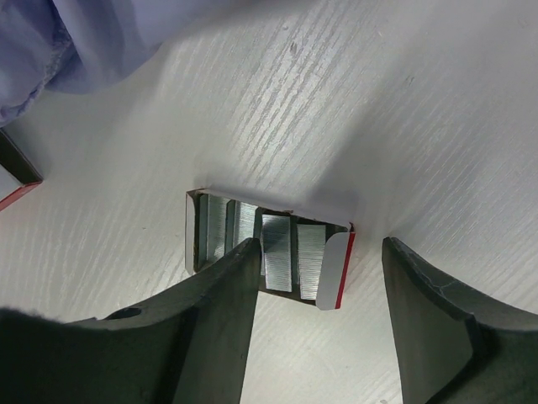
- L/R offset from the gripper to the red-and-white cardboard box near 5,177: left by 14.6 cm
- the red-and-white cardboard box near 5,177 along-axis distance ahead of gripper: 3.3 cm
